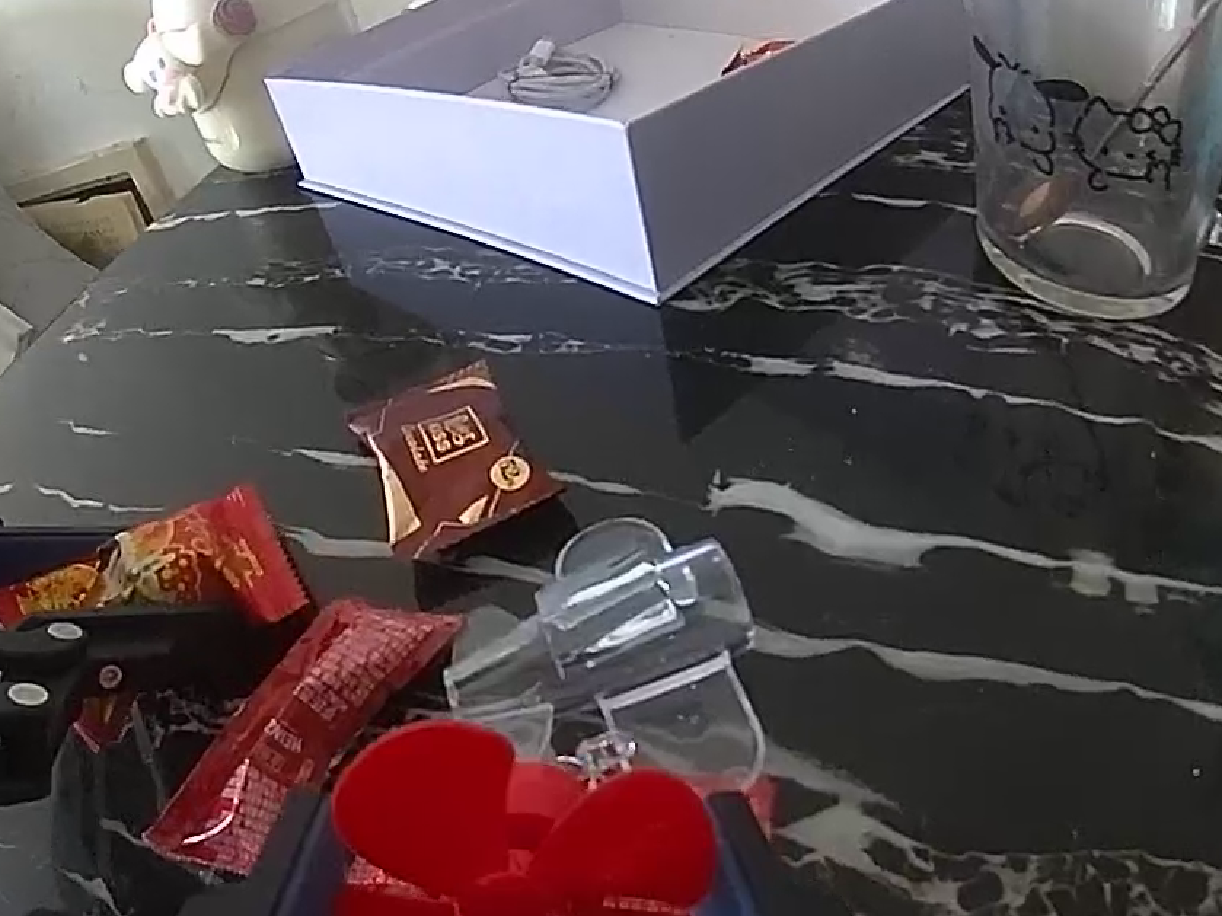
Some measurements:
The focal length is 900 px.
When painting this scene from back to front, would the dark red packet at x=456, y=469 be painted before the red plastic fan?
yes

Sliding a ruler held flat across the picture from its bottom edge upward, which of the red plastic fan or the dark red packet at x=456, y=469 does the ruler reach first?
the red plastic fan

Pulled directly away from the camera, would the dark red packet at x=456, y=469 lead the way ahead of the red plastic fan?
yes

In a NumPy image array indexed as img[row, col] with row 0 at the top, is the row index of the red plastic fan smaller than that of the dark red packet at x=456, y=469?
no

